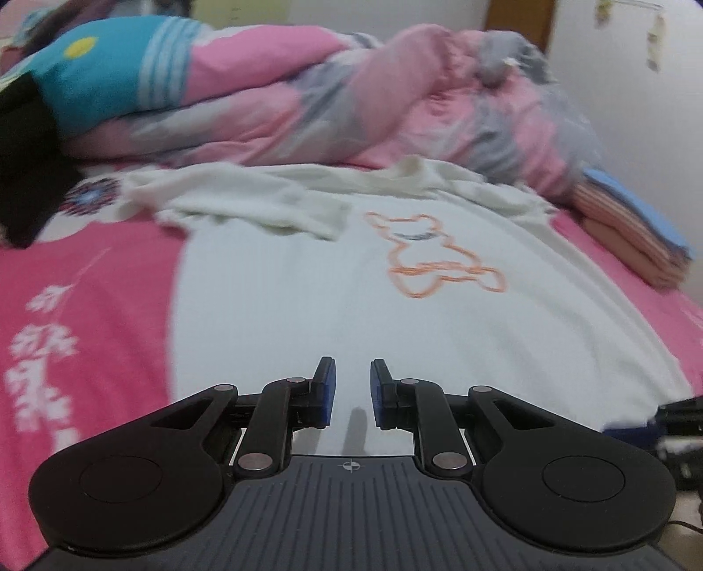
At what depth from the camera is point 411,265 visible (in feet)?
1.063

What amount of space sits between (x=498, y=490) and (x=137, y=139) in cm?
57.5

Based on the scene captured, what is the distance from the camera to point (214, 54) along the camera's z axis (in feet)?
1.277

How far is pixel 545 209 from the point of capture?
52.7 centimetres

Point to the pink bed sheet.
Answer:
(88, 308)

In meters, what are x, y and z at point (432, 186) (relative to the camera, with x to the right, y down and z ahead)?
(0.125, -0.164, 0.493)

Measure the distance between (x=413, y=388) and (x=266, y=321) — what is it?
0.492 ft

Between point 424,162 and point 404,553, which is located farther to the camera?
point 424,162

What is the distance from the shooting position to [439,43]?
541mm

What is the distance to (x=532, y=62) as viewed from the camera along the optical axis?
0.618 meters

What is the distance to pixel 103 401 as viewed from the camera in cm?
14.4

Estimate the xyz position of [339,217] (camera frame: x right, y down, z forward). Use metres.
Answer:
(-0.015, -0.078, 0.353)

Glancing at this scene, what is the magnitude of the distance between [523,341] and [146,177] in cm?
43.9

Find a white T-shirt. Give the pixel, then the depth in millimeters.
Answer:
(308, 299), 256 millimeters

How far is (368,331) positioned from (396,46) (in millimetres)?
541

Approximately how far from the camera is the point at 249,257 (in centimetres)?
28.1

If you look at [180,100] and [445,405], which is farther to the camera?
[180,100]

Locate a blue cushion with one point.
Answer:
[101, 79]

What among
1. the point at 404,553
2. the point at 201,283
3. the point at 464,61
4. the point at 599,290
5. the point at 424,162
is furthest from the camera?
the point at 464,61

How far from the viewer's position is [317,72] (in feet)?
1.592
